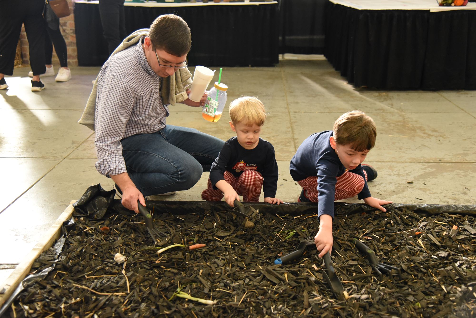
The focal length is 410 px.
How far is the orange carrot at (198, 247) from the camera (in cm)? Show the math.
Edges: (188, 248), (205, 244)
Real size ≈ 8.5 cm
Apparent size = √((205 − 188)² + (248 − 244)²) = 17 px
Distance = focal length × real size ÷ apparent size = 410 × 8.5 ÷ 17 = 205.0 cm
